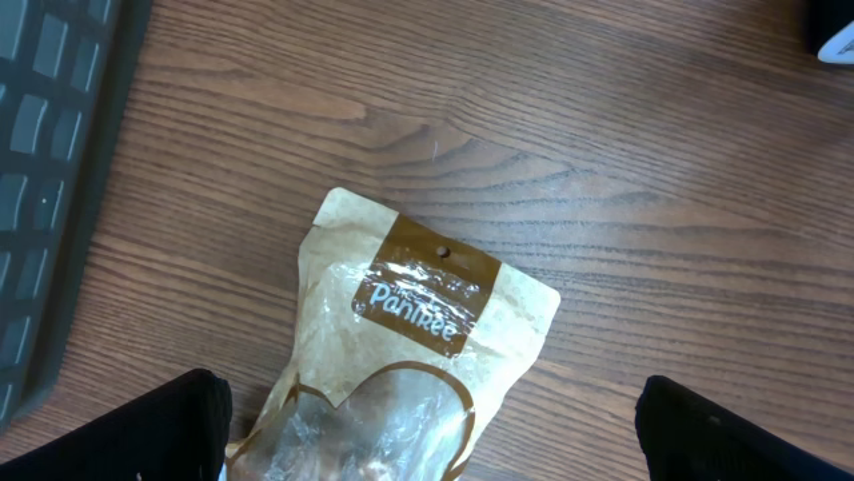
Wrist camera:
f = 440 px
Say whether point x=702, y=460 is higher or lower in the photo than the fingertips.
Lower.

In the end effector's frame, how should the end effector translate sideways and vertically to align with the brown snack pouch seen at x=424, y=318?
2 mm to the left; 79 mm down.

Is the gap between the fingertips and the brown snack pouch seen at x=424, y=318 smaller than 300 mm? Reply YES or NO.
YES.

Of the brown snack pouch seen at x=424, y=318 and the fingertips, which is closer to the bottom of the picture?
The fingertips.

